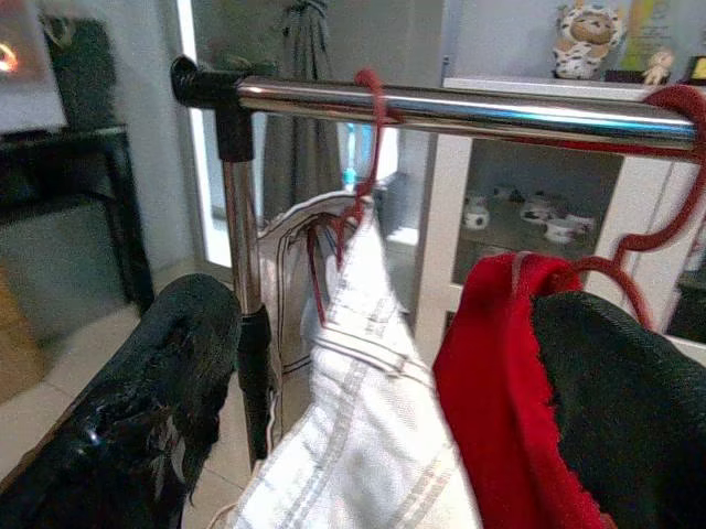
Prompt: Which sits in front relative to the camera, point (399, 472) or the chrome rail seen at (463, 107)?
Response: point (399, 472)

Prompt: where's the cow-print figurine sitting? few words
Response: On top of the white cabinet

Prompt: Is it point (610, 373) or point (626, 109) that's farther from the camera?
Response: point (626, 109)

Prompt: Any idea how far point (610, 373) is from the chrome rail seen at (463, 107) (millimeters)? Number only.
Response: 168

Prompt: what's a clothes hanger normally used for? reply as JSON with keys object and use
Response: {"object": "clothes hanger", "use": "hanging up clothes"}

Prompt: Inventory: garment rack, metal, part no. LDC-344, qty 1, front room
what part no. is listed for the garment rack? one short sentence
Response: The garment rack's part number is LDC-344.

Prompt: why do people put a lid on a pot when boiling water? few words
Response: Traps heat, so it boils faster

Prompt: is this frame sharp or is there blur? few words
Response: Noticeably blurry and grainy

Prompt: Is the point seen at (364, 442) less than 300 mm from the camera? Reply YES or NO.
Response: YES.

